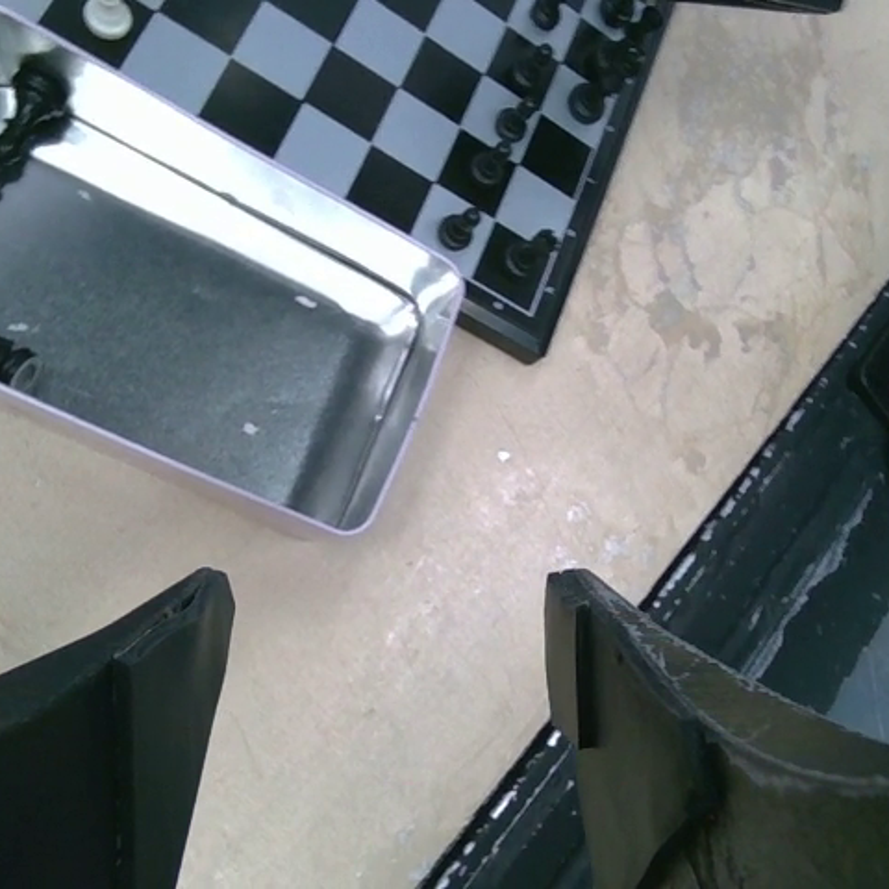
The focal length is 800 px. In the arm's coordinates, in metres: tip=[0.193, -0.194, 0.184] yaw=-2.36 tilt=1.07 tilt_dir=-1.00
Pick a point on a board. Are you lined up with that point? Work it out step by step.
Board: pixel (360, 87)
Going straight down, the gripper lands at: (251, 598)
Offset right in the image ≈ 0.030 m
Offset up in the image ≈ 0.214 m
Image right, in the arm's axes = (cos(yaw), sin(yaw)) = (cos(-2.36), sin(-2.36)) = (-0.710, -0.704)
Image up, in the arm's axes = (-sin(yaw), cos(yaw)) = (0.704, -0.710)
Move = offset right × image right + offset up × image up = 0.030 × (-0.710, -0.704) + 0.214 × (0.704, -0.710) = (0.129, -0.173) m
New position = tip + move = (0.193, -0.194) + (0.129, -0.173) = (0.322, -0.367) m
Length of the move = √(0.129² + (-0.173)²) = 0.216 m
Lined up (within 0.02 m)? 0.216 ≥ 0.02, so no
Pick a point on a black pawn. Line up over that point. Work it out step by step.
Black pawn: pixel (458, 226)
Going straight down, the gripper lands at: (251, 598)
Offset right in the image ≈ 0.072 m
Offset up in the image ≈ 0.154 m
Image right, in the arm's axes = (cos(yaw), sin(yaw)) = (cos(-2.36), sin(-2.36)) = (-0.710, -0.704)
Image up, in the arm's axes = (-sin(yaw), cos(yaw)) = (0.704, -0.710)
Move = offset right × image right + offset up × image up = 0.072 × (-0.710, -0.704) + 0.154 × (0.704, -0.710) = (0.057, -0.160) m
New position = tip + move = (0.193, -0.194) + (0.057, -0.160) = (0.250, -0.354) m
Length of the move = √(0.057² + (-0.160)²) = 0.170 m
Lined up to begin with (within 0.02 m)? 0.170 ≥ 0.02, so no
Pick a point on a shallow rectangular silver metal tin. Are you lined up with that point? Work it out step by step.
Shallow rectangular silver metal tin: pixel (234, 315)
Going straight down, the gripper lands at: (251, 598)
Offset right in the image ≈ -0.014 m
Offset up in the image ≈ 0.111 m
Image right, in the arm's axes = (cos(yaw), sin(yaw)) = (cos(-2.36), sin(-2.36)) = (-0.710, -0.704)
Image up, in the arm's axes = (-sin(yaw), cos(yaw)) = (0.704, -0.710)
Move = offset right × image right + offset up × image up = -0.014 × (-0.710, -0.704) + 0.111 × (0.704, -0.710) = (0.088, -0.069) m
New position = tip + move = (0.193, -0.194) + (0.088, -0.069) = (0.281, -0.263) m
Length of the move = √(0.088² + (-0.069)²) = 0.112 m
Lined up (within 0.02 m)? 0.112 ≥ 0.02, so no
